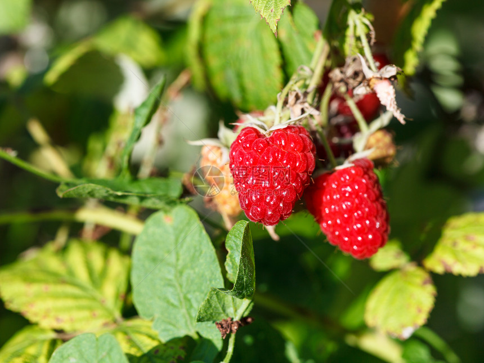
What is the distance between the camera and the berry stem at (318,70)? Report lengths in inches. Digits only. 6.1
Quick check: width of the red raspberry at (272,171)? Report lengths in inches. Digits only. 0.8
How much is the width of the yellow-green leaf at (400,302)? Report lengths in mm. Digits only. 16
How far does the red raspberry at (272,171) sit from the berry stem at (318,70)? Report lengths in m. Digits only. 0.028
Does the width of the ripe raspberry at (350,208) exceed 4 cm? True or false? false
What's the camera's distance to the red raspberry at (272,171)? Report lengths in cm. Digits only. 14.2
